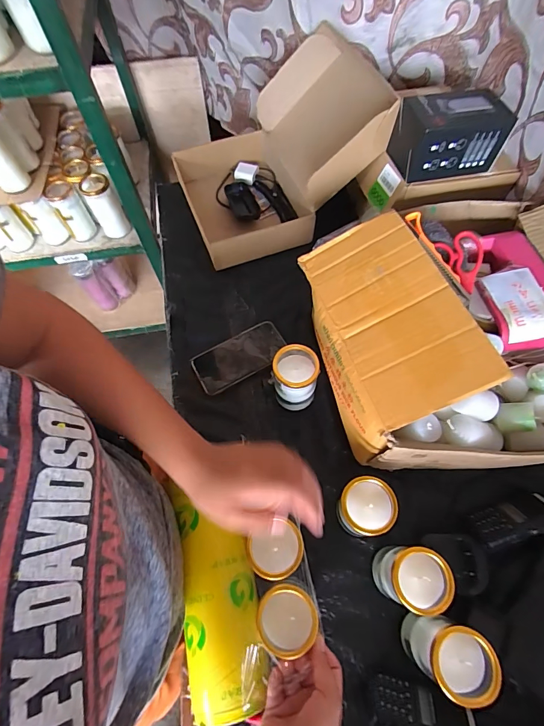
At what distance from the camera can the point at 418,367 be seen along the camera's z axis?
1.419 feet

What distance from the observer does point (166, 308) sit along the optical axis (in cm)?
70.3

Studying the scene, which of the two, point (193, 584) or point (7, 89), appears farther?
point (7, 89)

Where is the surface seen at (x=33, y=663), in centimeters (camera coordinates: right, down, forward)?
(-11.0, 13.8, 16.9)

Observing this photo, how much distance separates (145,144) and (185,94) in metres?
0.181

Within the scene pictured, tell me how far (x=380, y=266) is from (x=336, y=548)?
38.6 centimetres

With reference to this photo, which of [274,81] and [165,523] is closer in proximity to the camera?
[165,523]

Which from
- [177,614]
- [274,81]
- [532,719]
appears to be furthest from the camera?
[274,81]

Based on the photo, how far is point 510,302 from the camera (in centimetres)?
47.1

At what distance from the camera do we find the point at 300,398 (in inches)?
21.28

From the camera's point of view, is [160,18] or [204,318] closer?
[204,318]

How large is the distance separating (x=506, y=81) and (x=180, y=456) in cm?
79.6

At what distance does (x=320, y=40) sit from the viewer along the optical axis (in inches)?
26.75

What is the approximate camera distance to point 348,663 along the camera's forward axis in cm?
45.4

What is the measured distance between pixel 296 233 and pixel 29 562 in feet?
2.116

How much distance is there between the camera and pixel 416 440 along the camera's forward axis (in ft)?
1.383

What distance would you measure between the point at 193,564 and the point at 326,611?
19.0cm

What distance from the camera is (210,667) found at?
15.42 inches

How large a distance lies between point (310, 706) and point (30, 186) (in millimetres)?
1067

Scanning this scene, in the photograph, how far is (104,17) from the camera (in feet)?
2.830

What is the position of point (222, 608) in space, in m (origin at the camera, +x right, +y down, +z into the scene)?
(-0.055, 0.276, 0.414)

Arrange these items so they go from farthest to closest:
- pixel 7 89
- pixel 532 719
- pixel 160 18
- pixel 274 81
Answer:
pixel 160 18 → pixel 274 81 → pixel 7 89 → pixel 532 719

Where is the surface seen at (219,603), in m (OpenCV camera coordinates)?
(-0.059, 0.271, 0.416)
